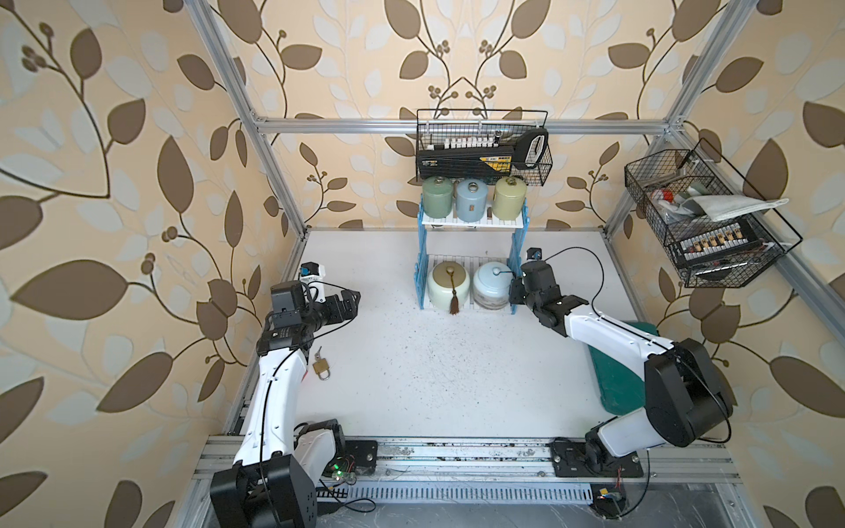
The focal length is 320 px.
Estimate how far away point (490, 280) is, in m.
0.920
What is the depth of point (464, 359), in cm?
91.4
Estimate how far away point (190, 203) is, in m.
0.726
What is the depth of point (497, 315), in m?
0.995
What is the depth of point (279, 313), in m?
0.603
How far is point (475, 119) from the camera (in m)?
0.930
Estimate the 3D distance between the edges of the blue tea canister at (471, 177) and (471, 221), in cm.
11.2
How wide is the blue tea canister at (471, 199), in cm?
8.1
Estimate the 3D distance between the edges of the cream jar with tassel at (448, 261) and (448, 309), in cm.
14.5
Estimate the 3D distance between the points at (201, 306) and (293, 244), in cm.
52.9
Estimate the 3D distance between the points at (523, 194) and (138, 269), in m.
0.824
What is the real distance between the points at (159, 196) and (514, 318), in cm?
92.0
